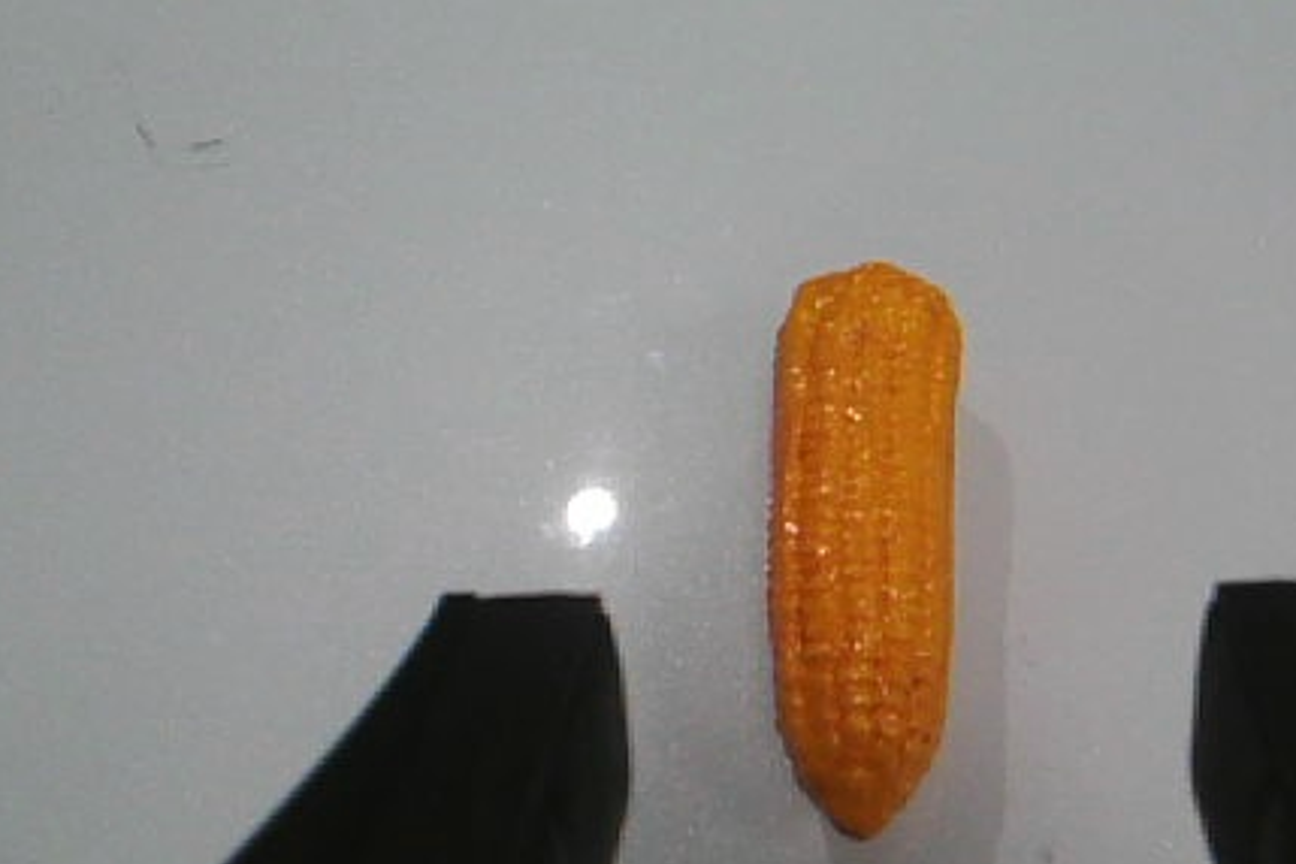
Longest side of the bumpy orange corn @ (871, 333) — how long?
5.1 in
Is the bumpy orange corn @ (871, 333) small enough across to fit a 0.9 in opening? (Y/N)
N
